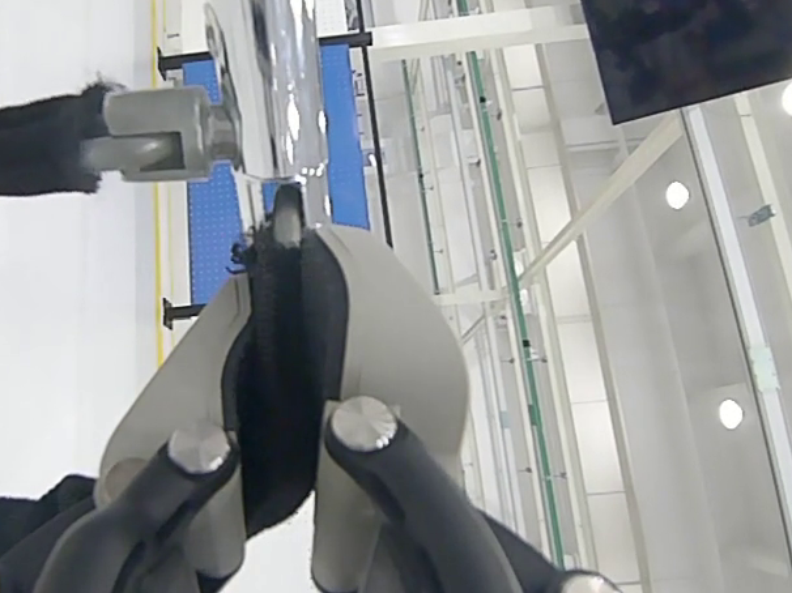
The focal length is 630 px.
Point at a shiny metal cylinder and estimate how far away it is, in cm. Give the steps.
Position in the image: (264, 65)
Endpoints: (223, 102), (320, 93)
Apparent span = sqrt((320 - 223)**2 + (102 - 93)**2) = 97 px
Actual span ~ 1.7 cm
Distance = focal length * actual span / apparent span = 630 * 1.7 / 97 = 11.0 cm
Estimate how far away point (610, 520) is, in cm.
457.9
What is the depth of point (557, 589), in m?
0.07
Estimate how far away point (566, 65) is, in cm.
471.9
